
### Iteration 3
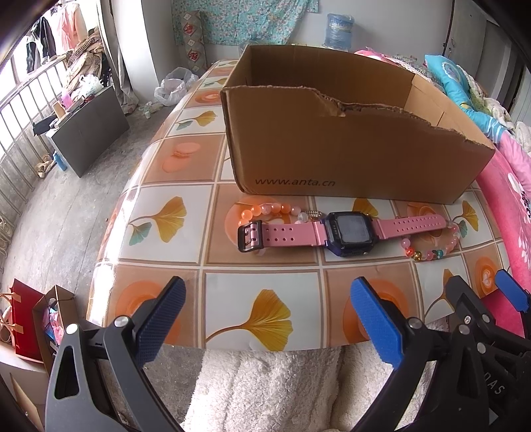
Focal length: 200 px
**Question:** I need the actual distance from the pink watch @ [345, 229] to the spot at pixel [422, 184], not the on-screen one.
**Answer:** Roughly 11.6 cm.

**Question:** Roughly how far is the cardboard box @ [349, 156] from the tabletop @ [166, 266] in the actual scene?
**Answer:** Roughly 18.5 cm.

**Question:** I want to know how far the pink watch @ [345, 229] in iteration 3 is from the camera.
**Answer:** Roughly 16.8 cm.


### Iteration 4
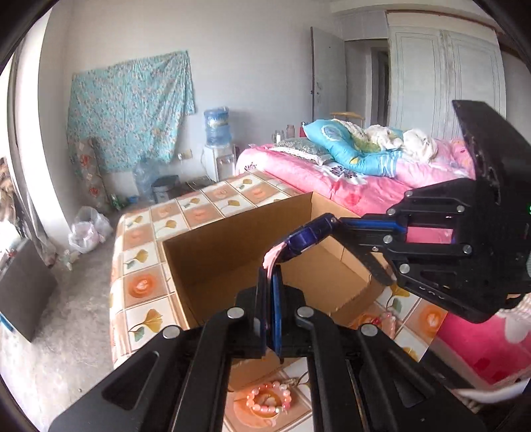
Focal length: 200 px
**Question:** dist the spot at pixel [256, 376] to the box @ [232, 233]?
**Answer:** Roughly 23.3 cm.

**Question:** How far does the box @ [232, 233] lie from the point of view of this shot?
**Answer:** Roughly 35.0 cm.


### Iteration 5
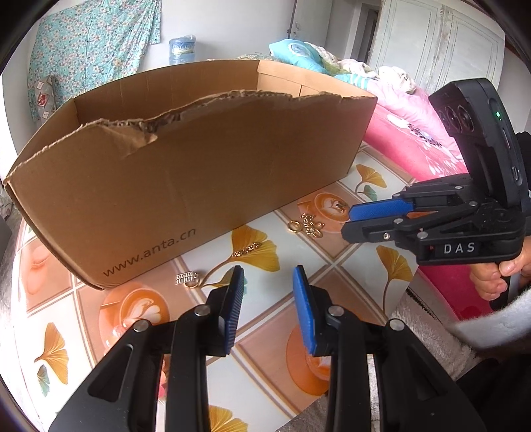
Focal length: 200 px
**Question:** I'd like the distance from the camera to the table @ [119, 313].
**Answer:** Roughly 10.8 cm.


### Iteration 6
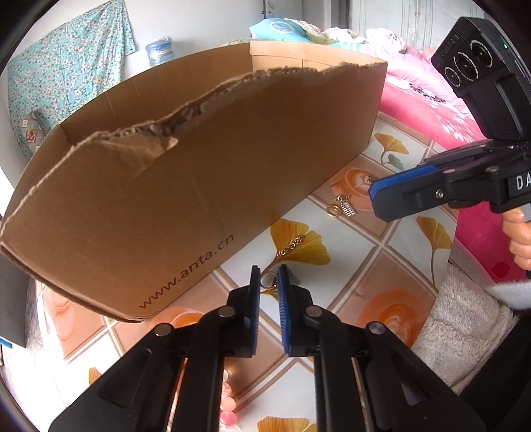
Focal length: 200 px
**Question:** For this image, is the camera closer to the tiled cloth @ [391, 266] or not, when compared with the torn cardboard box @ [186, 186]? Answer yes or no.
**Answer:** No.

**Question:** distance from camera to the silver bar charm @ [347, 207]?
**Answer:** Roughly 16.5 cm.

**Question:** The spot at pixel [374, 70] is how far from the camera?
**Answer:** Roughly 11.8 cm.

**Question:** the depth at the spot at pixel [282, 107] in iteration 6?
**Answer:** Roughly 8.5 cm.

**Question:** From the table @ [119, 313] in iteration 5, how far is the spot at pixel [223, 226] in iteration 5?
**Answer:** Roughly 10.7 cm.

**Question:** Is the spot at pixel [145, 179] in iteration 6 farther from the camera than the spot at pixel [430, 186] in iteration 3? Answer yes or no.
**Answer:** No.

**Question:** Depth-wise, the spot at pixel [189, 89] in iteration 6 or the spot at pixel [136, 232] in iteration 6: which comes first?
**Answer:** The spot at pixel [136, 232] in iteration 6.

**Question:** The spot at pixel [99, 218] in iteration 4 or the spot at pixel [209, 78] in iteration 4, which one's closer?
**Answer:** The spot at pixel [99, 218] in iteration 4.

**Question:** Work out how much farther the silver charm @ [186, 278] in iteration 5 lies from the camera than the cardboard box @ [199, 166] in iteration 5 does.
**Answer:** Roughly 3.1 cm.

